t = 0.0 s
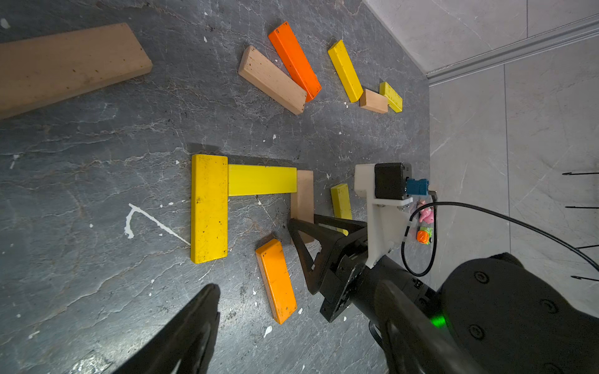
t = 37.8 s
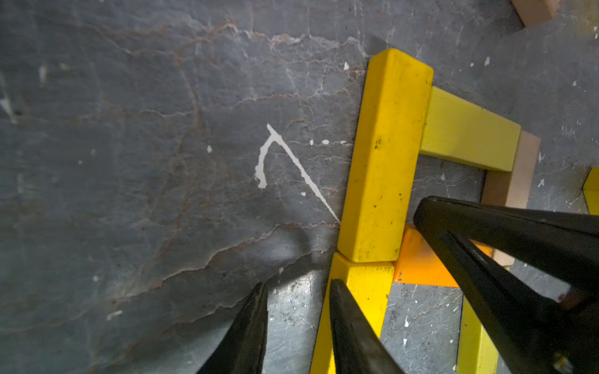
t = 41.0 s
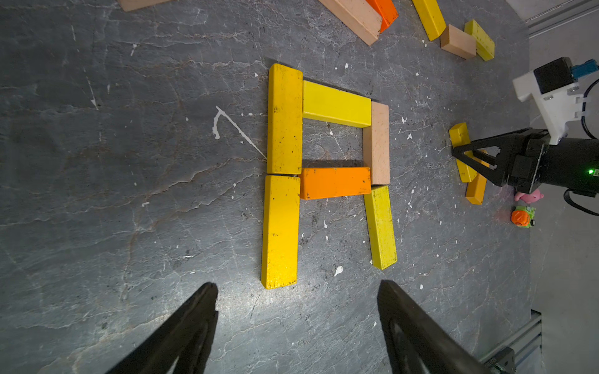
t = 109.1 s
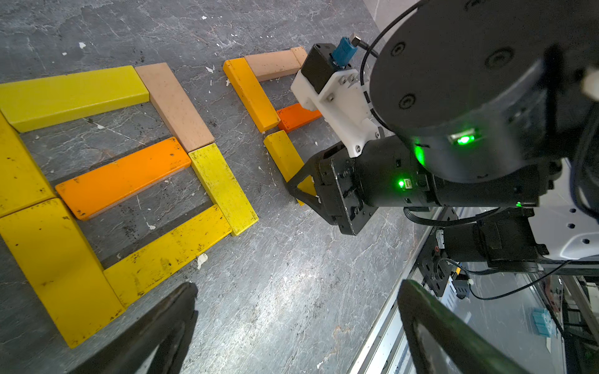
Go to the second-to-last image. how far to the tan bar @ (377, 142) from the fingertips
19.3 centimetres

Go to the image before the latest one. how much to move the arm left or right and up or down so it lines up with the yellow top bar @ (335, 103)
3.8 centimetres right, 5.6 centimetres up

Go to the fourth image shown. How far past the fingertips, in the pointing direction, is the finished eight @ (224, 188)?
12.1 centimetres

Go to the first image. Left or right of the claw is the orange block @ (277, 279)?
left

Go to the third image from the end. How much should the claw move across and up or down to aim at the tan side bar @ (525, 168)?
15.6 centimetres right, 2.9 centimetres up

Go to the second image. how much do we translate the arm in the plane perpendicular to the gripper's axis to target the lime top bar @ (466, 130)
9.2 centimetres right, 5.9 centimetres up

